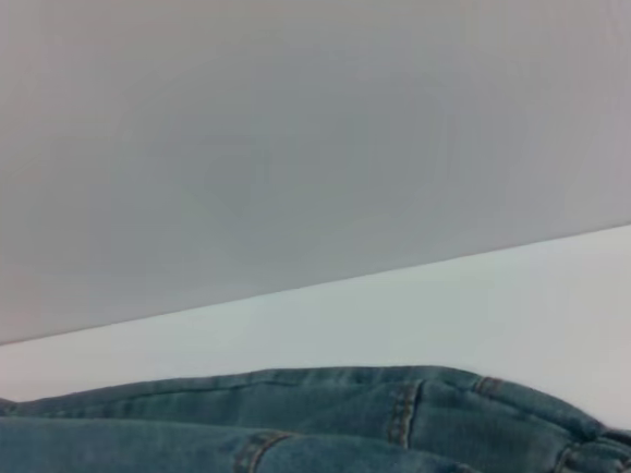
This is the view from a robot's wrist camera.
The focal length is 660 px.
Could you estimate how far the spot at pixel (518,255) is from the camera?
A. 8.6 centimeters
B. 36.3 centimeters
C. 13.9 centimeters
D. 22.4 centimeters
B. 36.3 centimeters
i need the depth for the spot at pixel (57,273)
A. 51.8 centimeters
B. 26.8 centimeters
A. 51.8 centimeters
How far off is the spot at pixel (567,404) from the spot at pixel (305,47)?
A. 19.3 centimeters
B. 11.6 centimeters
A. 19.3 centimeters
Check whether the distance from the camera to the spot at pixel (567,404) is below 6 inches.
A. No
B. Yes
A. No
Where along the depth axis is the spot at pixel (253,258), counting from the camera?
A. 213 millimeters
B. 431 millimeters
B. 431 millimeters
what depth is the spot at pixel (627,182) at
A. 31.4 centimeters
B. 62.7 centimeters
A. 31.4 centimeters
